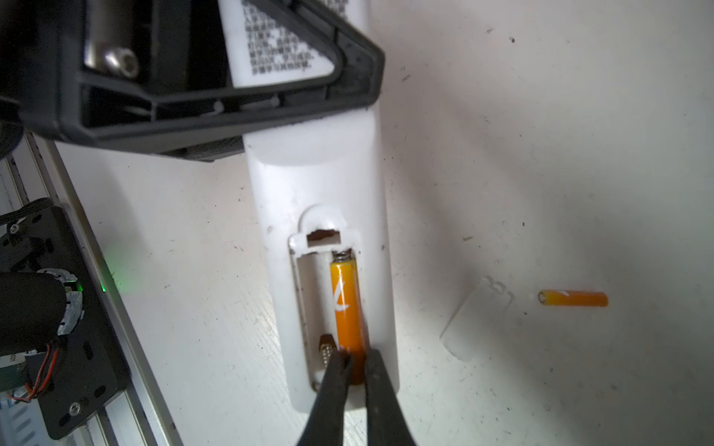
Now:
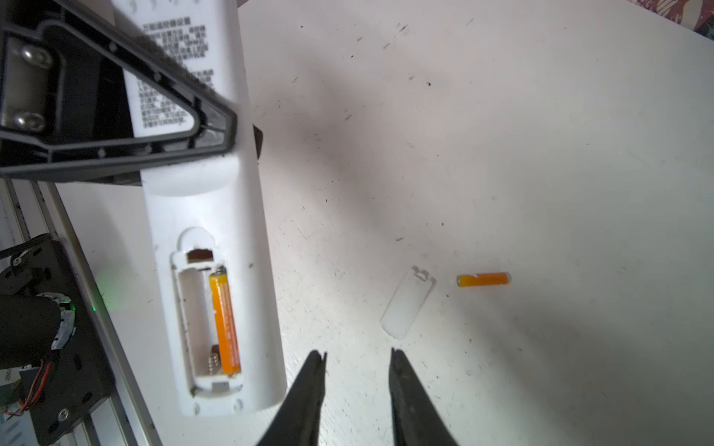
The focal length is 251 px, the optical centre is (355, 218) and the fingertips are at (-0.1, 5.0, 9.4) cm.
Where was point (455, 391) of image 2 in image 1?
[529, 428]
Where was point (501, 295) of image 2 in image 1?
[595, 319]
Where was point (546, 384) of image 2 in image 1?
[642, 429]
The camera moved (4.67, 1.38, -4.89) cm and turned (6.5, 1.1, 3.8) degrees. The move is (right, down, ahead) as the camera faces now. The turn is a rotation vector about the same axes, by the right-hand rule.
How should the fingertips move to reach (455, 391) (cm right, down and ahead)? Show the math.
In image 1: (529, 428)
Lens distortion: small
Corrected for the turn = (529, 428) rotated by (-6.5, -1.1, -3.8) degrees = (556, 464)
Disparity in x = 556 − 455 = 101 px
Pixels from centre = 556 − 355 = 201 px
Depth = (focal length × move right − pixels from centre × move ahead) ÷ disparity = (251 × 4.67 − 201 × (-4.89)) ÷ 101 = (1172.17 − (-982.89)) ÷ 101 = 2155.06 ÷ 101 = 21.3 cm
Right of the camera ≈ 8.5 cm
Down from the camera ≈ 13.7 cm
From the fingertips = (right, down, depth) − fingertips = (8.5, 13.7, 21.3) − (-0.1, 5.0, 9.4) = (8.6, 8.7, 11.9) cm
Between the fingers? no
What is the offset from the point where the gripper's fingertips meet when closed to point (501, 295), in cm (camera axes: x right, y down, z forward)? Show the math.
In image 1: (595, 319)
Lens distortion: small
Corrected for the turn = (595, 319) rotated by (-6.5, -1.1, -3.8) degrees = (605, 335)
Disparity in x = 605 − 501 = 104 px
Pixels from centre = 605 − 355 = 250 px
Depth = (focal length × move right − pixels from centre × move ahead) ÷ disparity = (251 × 4.67 − 250 × (-4.89)) ÷ 104 = (1172.17 − (-1222.5)) ÷ 104 = 2394.67 ÷ 104 = 23.0 cm
Right of the camera ≈ 13.4 cm
Down from the camera ≈ 6.6 cm
From the fingertips = (right, down, depth) − fingertips = (13.4, 6.6, 23.0) − (-0.1, 5.0, 9.4) = (13.5, 1.6, 13.6) cm
Between the fingers? no
